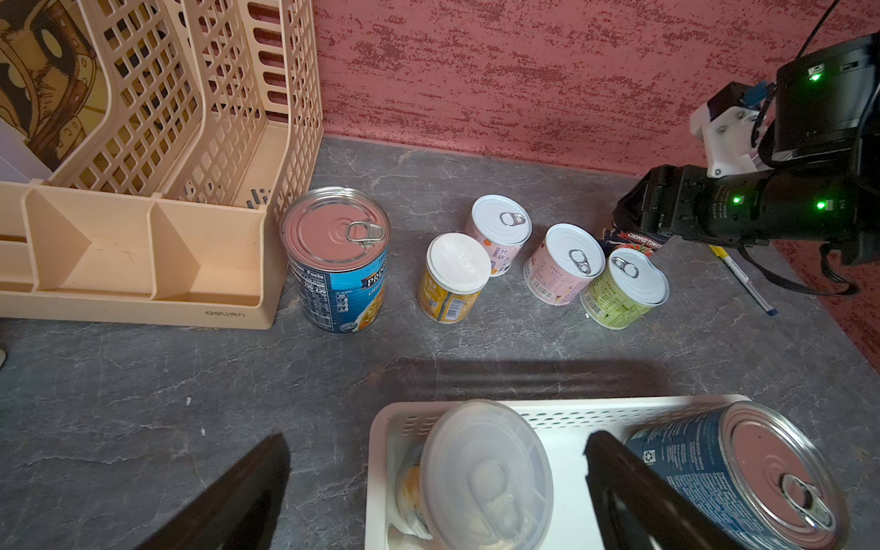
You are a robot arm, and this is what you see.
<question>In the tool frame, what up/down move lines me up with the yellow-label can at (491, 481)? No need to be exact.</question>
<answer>Down 6 cm.</answer>
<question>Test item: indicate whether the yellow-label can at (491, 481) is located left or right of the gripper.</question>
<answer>Right.</answer>
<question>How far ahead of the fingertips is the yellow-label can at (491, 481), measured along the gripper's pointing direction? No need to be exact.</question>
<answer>3 cm.</answer>
